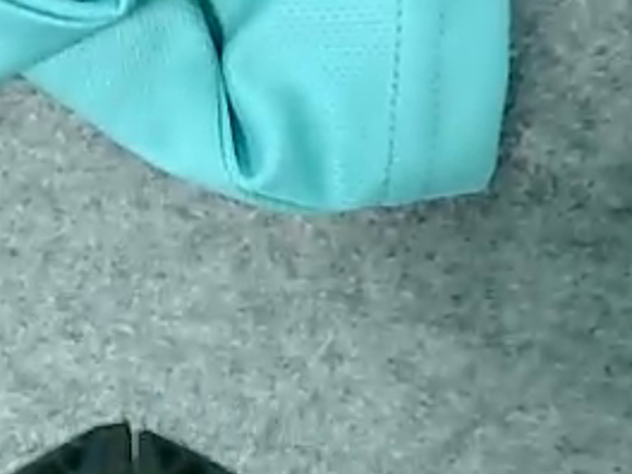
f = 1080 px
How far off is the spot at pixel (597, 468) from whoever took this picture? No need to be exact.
0.20 m
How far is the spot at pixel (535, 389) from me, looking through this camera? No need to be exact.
0.20 m
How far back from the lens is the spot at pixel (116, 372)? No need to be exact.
0.20 m
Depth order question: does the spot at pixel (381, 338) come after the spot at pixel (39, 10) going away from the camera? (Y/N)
Y
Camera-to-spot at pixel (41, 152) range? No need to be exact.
0.20 m
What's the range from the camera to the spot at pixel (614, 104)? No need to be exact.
0.20 m
